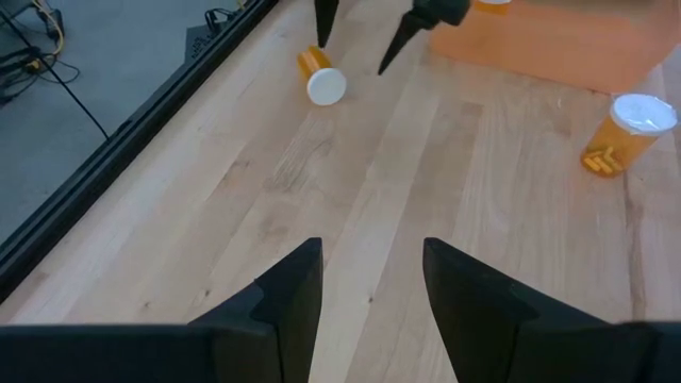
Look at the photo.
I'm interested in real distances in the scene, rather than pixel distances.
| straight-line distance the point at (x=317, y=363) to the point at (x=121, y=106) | 1908 millimeters |
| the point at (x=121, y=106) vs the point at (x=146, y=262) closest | the point at (x=146, y=262) |
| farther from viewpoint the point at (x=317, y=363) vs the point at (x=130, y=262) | the point at (x=130, y=262) |
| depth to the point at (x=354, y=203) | 330 millimeters |
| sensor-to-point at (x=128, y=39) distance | 2056 millimeters |
